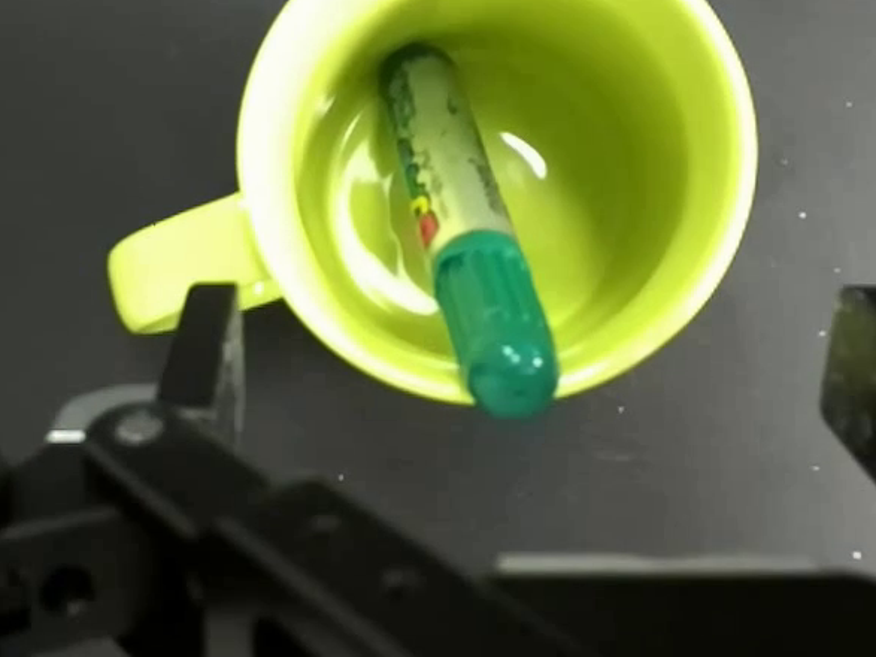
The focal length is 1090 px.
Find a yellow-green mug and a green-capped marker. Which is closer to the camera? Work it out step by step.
Yellow-green mug: pixel (578, 30), depth ~ 21.8 cm
Green-capped marker: pixel (485, 287), depth ~ 17.7 cm
Comparison: 17.7 < 21.8
Closer to the camera: green-capped marker
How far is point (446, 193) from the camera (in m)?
0.203
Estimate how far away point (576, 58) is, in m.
0.231
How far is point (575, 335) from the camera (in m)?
0.210
